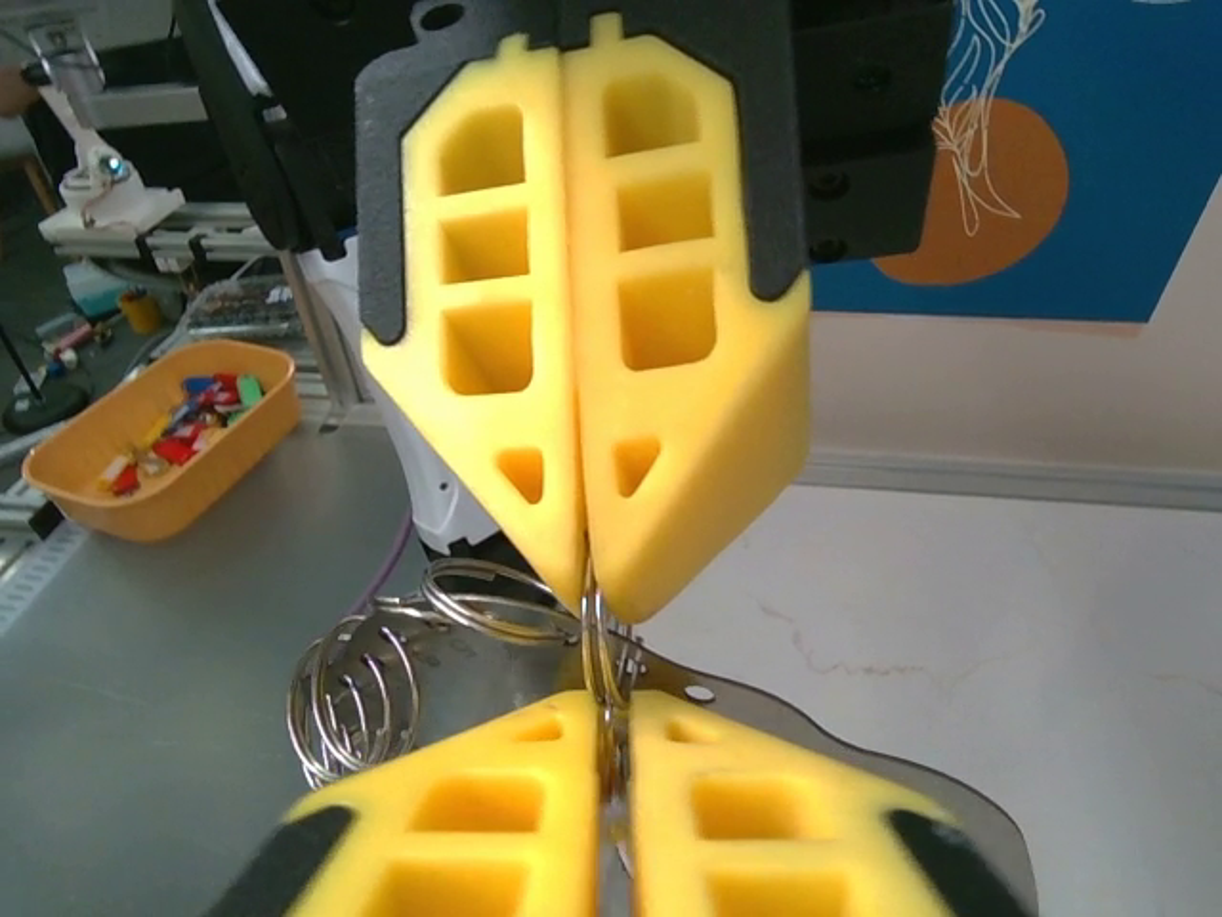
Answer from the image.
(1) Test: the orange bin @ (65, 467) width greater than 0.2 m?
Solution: yep
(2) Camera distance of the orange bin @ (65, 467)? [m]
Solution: 0.711
